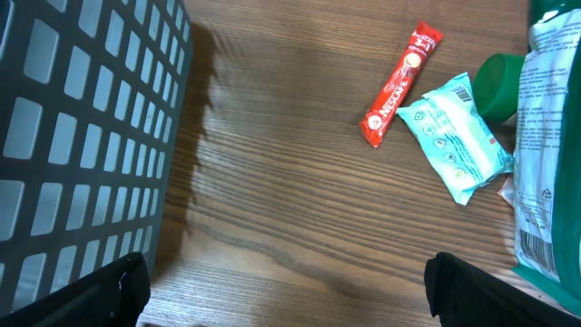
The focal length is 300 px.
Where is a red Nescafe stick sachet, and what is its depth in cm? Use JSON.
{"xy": [427, 37], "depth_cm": 33.3}
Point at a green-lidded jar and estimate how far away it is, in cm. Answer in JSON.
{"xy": [495, 84], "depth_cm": 27.6}
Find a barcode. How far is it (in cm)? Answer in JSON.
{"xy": [458, 90], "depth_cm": 30.3}
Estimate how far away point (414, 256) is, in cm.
31.7
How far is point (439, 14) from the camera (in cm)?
34.9
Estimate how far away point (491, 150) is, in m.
0.283
